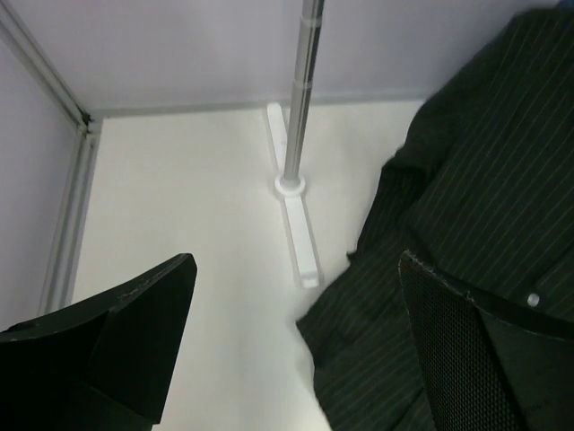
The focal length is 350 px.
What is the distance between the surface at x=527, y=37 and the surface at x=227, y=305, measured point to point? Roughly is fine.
53 cm.
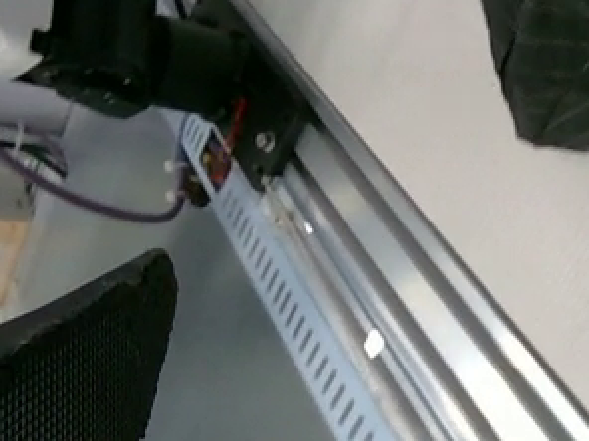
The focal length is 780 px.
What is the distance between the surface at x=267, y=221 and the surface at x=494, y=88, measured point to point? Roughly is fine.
21 cm.
